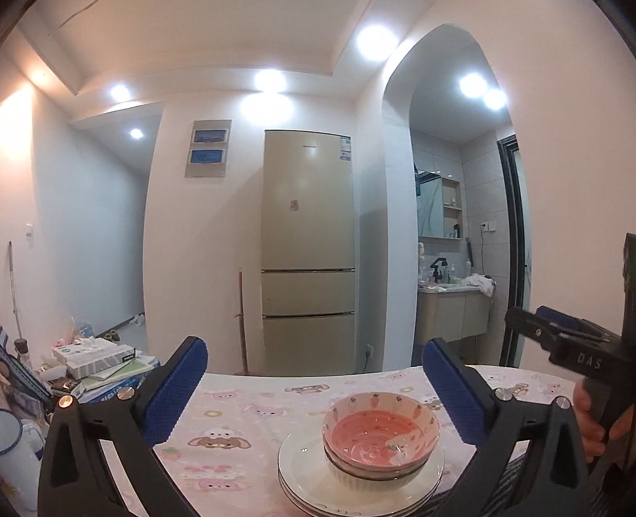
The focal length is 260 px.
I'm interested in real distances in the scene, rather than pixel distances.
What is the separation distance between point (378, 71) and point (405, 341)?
1.956m

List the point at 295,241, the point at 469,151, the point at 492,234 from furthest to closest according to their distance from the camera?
the point at 469,151 → the point at 492,234 → the point at 295,241

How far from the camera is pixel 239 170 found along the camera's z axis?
172.7 centimetres

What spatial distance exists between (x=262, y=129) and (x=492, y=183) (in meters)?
2.075

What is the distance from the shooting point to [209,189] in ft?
5.485

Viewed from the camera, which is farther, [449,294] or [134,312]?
[134,312]

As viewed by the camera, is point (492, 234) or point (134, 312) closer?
point (492, 234)

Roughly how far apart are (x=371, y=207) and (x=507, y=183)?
4.361 ft

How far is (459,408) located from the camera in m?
0.069

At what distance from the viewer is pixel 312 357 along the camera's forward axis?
4.383ft

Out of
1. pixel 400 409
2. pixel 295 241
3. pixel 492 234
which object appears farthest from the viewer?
pixel 492 234

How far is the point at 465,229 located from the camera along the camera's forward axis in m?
2.219

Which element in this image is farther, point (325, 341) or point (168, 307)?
point (168, 307)

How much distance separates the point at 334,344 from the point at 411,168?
1.244 meters

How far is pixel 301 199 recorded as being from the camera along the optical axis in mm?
1341

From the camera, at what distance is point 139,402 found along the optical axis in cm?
5.6

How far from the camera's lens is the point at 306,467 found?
0.225 metres

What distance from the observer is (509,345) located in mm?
1676

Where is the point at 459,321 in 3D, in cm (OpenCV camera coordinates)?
(107.8, 47.5, 168.1)

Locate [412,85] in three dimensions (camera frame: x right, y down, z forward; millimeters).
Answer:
(669, -1212, 1392)

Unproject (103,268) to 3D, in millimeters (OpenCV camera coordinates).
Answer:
(-2648, 99, 2314)

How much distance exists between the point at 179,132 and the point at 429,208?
224.3 centimetres

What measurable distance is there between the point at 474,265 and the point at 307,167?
1859mm
